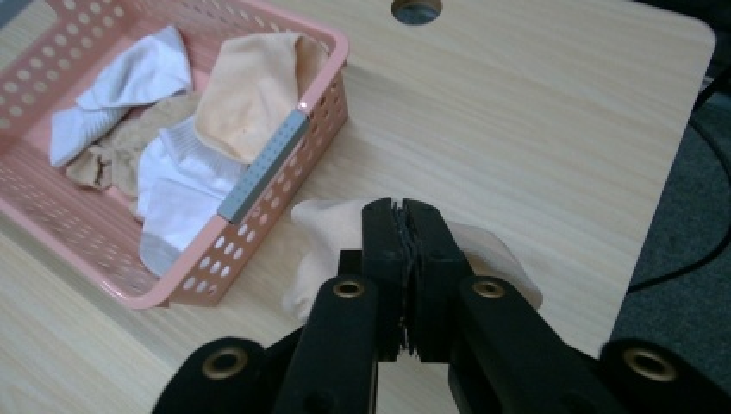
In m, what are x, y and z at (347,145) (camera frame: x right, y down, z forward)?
(-0.015, -0.051, 0.314)

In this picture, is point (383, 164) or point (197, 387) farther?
point (383, 164)

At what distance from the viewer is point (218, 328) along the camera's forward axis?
269 mm

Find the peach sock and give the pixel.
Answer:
(328, 226)

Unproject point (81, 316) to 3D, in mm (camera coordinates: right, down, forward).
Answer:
(-216, 84, 284)

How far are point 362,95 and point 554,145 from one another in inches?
6.45

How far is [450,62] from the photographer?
0.336 m

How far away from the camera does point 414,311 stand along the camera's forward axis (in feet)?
0.269

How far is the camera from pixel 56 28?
1.109 feet

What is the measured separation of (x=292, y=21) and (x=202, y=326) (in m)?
0.228

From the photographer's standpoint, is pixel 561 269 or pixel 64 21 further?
pixel 64 21

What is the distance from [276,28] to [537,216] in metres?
0.239

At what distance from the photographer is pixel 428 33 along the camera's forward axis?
13.83 inches

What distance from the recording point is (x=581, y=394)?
0.047m

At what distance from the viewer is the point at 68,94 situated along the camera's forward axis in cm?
36.6

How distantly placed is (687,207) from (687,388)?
1.044 m

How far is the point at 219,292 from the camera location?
268 millimetres

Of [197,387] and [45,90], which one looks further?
[45,90]
